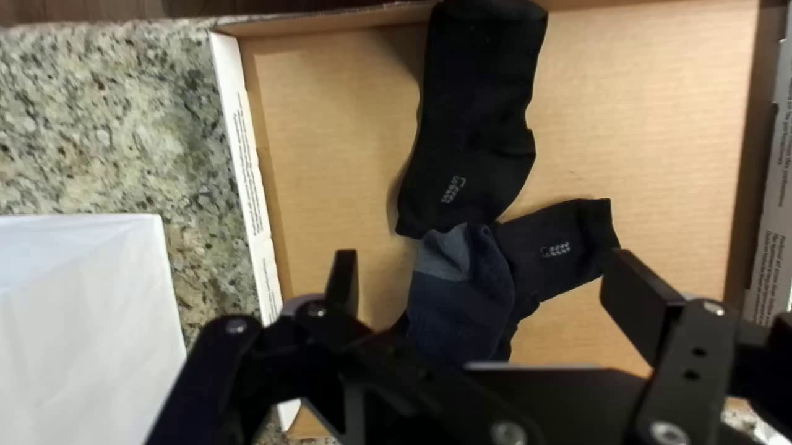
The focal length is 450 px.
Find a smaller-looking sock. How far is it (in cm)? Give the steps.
Location: (460, 300)
Edges: (411, 282), (512, 304)
Apparent size = √((512 - 411)² + (304 - 282)²) = 103 px
Real size ≈ 7.8 cm
Depth = focal length × real size / apparent size = 450 × 7.8 / 103 = 34.1 cm
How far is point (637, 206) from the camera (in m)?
0.360
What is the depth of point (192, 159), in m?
0.357
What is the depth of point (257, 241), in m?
0.342
